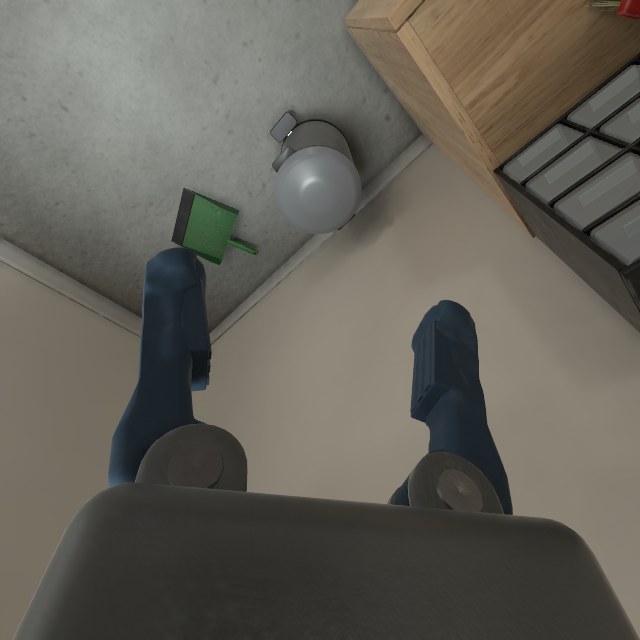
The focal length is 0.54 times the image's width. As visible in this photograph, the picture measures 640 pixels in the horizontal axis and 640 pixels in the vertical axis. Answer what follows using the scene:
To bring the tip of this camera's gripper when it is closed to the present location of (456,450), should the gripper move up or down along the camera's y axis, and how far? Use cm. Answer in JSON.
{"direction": "down", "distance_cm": 3.6}

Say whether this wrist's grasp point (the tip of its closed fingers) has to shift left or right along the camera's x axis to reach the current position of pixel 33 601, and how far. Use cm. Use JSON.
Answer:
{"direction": "left", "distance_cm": 2.7}

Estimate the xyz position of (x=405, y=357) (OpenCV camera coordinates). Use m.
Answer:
(0.174, 0.076, 0.732)

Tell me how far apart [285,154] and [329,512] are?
1.021m

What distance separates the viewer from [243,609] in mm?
37

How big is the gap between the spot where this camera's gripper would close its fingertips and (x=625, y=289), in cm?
38.3

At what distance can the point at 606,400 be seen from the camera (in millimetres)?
440

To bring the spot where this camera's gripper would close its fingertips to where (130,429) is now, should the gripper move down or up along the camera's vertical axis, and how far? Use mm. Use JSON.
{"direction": "down", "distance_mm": 27}

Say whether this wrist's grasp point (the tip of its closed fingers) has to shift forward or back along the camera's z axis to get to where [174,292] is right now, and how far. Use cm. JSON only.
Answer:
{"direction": "back", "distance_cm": 2.7}

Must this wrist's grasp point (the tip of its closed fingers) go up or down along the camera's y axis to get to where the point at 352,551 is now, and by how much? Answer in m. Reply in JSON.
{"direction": "down", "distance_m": 0.035}

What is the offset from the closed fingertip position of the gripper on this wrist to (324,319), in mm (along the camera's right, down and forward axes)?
(14, 5, 942)

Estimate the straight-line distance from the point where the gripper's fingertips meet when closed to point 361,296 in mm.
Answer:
872

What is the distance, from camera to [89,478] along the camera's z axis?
1215 mm

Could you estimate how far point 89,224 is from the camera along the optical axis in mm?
1432

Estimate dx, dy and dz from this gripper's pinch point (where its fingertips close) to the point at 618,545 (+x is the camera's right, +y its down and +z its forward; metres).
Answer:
(0.304, 0.235, 0.242)

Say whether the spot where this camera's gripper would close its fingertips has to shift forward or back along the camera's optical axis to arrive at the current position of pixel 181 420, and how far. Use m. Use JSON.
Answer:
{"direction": "back", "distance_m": 0.053}

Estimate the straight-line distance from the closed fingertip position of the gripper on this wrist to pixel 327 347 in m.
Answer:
0.849

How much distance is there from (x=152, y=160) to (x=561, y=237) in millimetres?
1316

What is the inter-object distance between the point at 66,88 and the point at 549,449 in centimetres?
157.7

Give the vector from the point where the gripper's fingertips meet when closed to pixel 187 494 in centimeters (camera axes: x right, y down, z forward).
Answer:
(-1.6, 2.8, -7.8)
